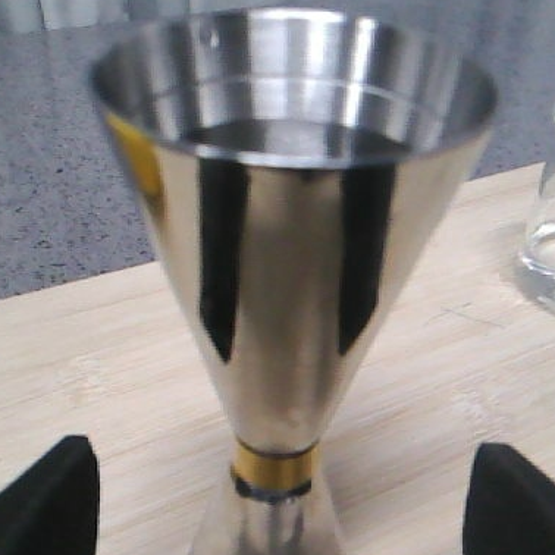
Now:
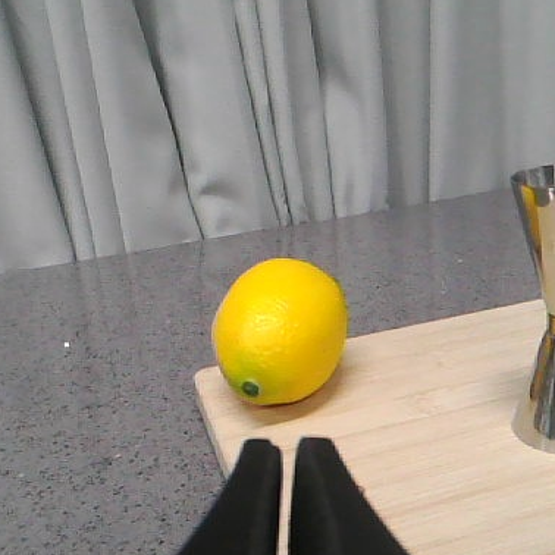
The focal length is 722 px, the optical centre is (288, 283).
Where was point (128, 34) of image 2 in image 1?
out of view
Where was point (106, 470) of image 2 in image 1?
out of view
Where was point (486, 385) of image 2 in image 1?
[152, 460]
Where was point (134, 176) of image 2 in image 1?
out of view
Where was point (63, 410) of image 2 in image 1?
out of view
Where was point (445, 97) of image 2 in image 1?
out of view
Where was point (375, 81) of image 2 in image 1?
out of view
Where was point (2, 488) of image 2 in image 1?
out of view
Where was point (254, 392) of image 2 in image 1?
out of view
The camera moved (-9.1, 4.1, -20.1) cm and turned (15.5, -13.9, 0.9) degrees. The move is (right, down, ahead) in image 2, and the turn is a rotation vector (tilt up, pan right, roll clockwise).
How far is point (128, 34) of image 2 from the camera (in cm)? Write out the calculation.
In image 1: out of view, so can't triangulate
Estimated depth ~ 63.9 cm
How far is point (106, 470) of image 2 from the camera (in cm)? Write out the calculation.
In image 1: out of view, so can't triangulate
Estimated depth ~ 35.7 cm
